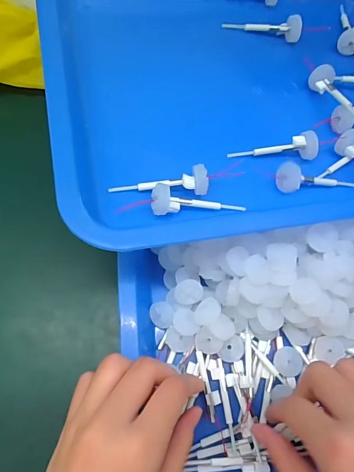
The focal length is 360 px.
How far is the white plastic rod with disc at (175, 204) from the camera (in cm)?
24.5
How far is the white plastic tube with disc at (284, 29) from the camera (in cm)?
31.7
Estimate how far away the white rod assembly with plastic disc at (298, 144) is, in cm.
26.9
